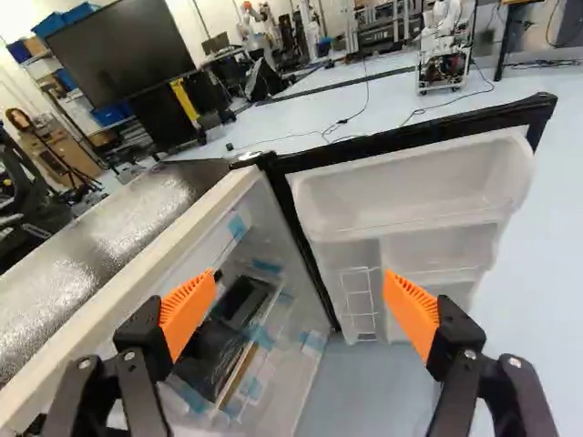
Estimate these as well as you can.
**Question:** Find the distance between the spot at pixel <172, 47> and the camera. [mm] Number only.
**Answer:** 2983

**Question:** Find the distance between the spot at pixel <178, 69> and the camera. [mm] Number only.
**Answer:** 3213

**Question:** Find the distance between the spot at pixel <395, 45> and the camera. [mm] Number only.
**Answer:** 4640

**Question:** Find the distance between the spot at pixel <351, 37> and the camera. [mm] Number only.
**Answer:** 4805

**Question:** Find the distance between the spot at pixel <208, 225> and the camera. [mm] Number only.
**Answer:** 342

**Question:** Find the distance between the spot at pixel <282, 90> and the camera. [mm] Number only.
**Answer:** 4988

